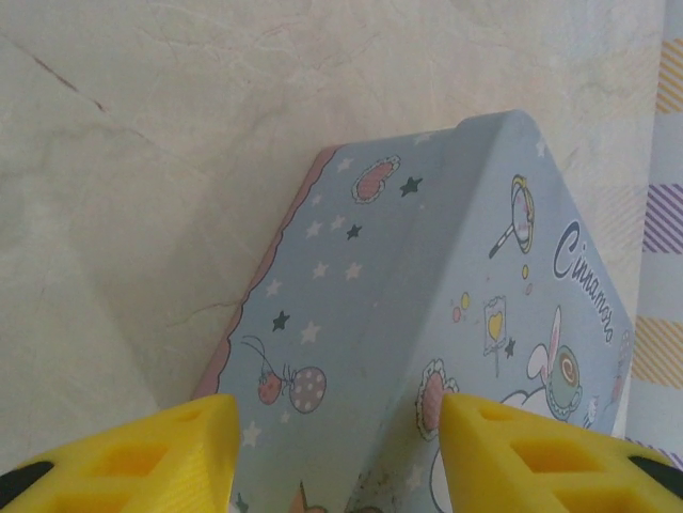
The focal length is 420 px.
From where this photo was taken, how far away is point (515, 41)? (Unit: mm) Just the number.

254

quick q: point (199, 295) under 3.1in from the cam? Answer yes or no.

No.

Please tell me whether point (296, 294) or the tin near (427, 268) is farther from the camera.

point (296, 294)

